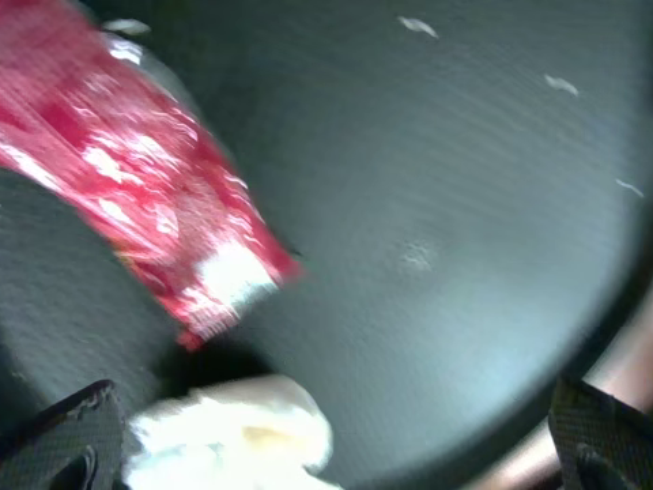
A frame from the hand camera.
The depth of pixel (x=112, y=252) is 151 millimetres.
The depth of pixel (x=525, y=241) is 229 millimetres.
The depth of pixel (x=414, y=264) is 206 millimetres.
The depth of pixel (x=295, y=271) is 183 millimetres.
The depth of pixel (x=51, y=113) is 102 millimetres.
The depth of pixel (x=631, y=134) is 225 millimetres.
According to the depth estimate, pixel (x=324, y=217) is 177 millimetres from the camera.
